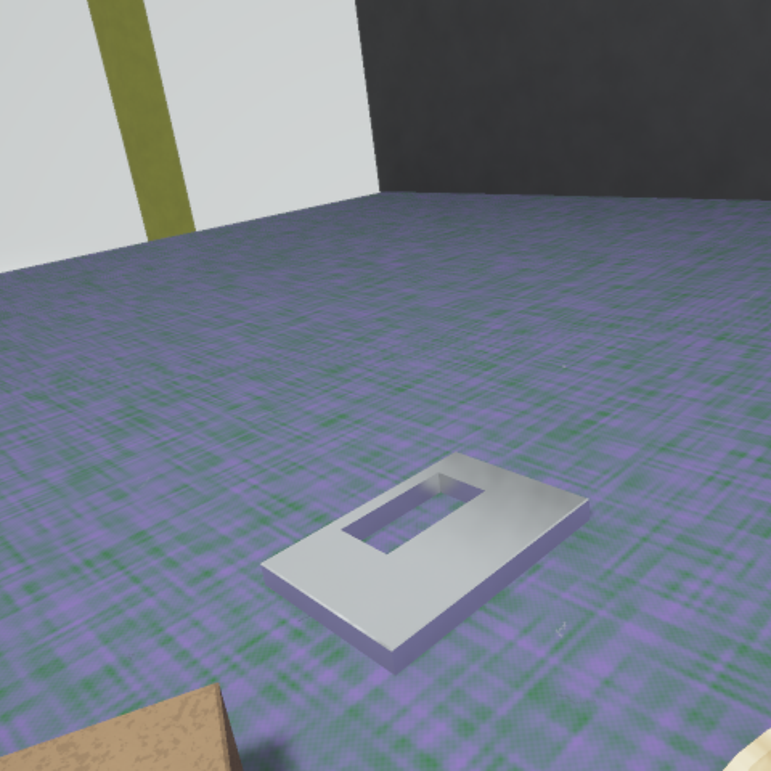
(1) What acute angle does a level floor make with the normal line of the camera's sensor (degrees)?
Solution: 21°
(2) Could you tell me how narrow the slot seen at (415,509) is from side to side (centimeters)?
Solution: 2.5 centimetres
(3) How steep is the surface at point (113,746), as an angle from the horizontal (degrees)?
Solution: 0°
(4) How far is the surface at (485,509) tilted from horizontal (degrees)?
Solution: 0°
